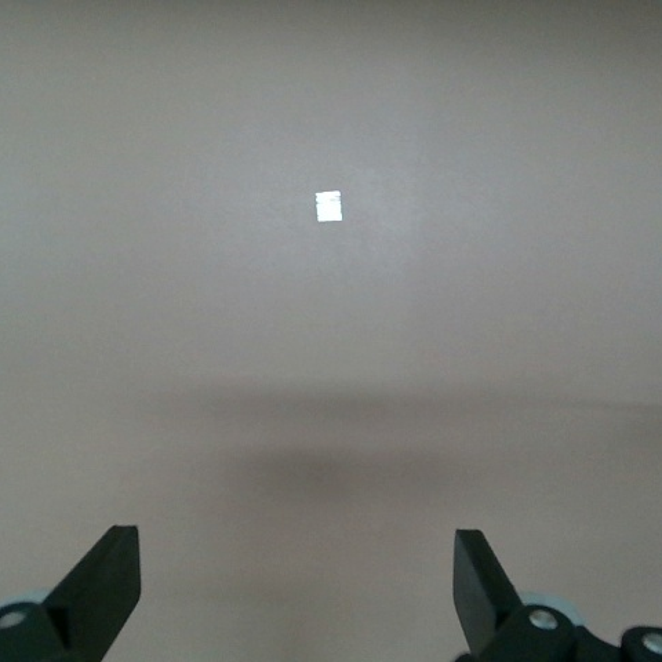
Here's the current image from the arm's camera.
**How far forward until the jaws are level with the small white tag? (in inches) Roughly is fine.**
16 in

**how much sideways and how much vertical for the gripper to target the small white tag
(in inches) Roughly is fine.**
Right: 0 in / up: 7 in

